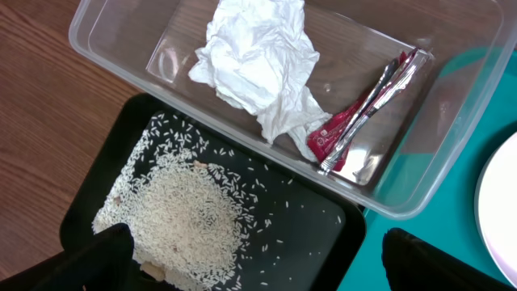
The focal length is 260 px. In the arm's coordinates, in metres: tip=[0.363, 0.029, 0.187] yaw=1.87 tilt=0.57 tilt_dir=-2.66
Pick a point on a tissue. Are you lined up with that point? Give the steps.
Tissue: pixel (258, 56)
Going straight down, the gripper lands at: (279, 195)
Error right in the picture: about -0.019 m
Error up in the picture: about 0.141 m
Picture right, in the arm's axes = (cos(yaw), sin(yaw)) = (cos(1.87), sin(1.87)) = (-0.295, 0.956)
Picture up, in the arm's axes = (-sin(yaw), cos(yaw)) = (-0.956, -0.295)
Move = error right * picture right + error up * picture up = -0.019 * (-0.295, 0.956) + 0.141 * (-0.956, -0.295) = (-0.129, -0.060) m
Target = tip + move = (0.363, 0.029) + (-0.129, -0.060) = (0.234, -0.031) m
Length of the move = sqrt((-0.129)^2 + (-0.060)^2) = 0.142 m
Lined up (within 0.02 m)? 0.142 >= 0.02, so no
